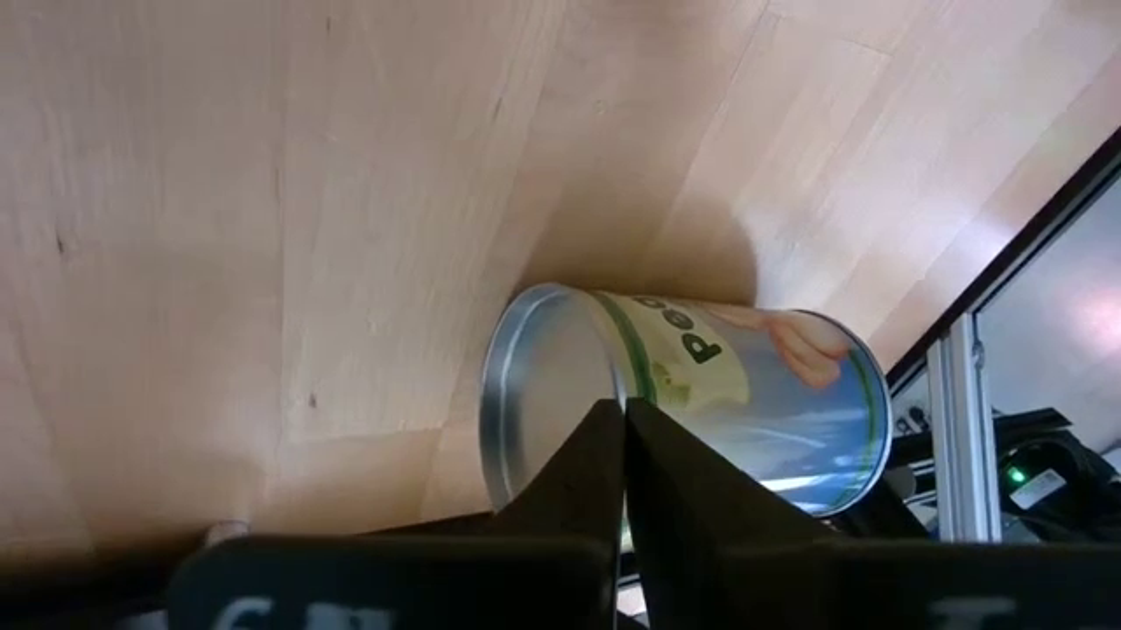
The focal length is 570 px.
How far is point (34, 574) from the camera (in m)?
0.154
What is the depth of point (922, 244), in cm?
21.6
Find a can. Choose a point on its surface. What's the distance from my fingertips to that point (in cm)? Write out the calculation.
Where the fingertips would meet: at (617, 420), depth ~ 11.0 cm
Can: at (764, 377), depth ~ 13.1 cm
Ahead = object depth - fingertip depth = 13.1 - 11.0 = 2.1 cm
Right of the fingertips ~ 3.6 cm
Down from the fingertips ~ -0.6 cm
Straight-line distance = sqrt(ahead**2 + right**2 + down**2) = sqrt(2.1**2 + 3.6**2 + (-0.6)**2) = 4.2 cm
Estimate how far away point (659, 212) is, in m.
0.152
